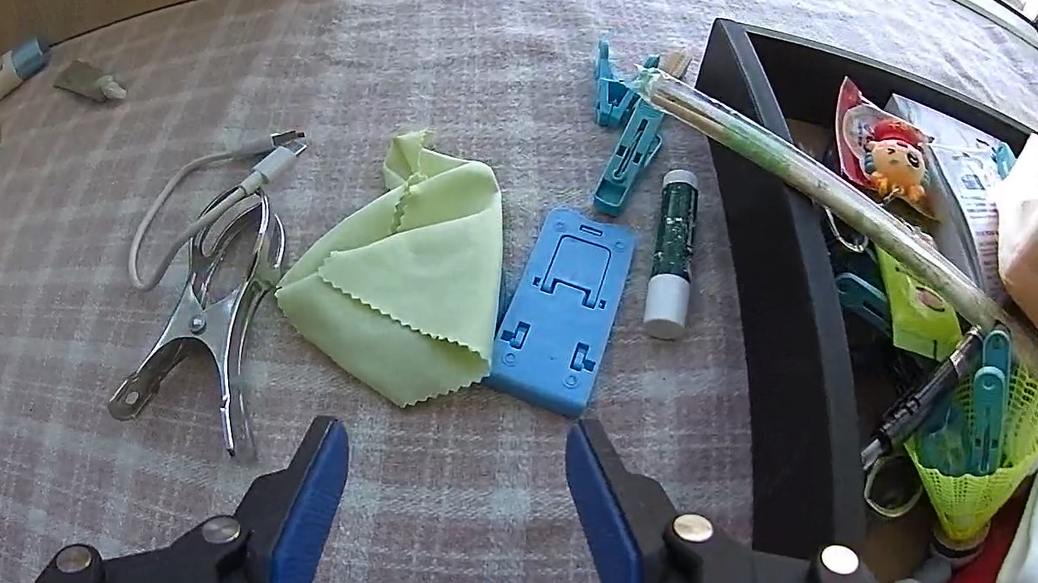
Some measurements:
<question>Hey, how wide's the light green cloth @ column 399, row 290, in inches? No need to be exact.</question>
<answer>3</answer>
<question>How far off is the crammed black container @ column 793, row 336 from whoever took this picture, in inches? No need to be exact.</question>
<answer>5</answer>
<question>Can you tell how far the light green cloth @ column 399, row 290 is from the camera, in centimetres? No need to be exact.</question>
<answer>17</answer>
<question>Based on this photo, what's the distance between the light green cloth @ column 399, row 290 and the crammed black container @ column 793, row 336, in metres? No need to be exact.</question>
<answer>0.13</answer>
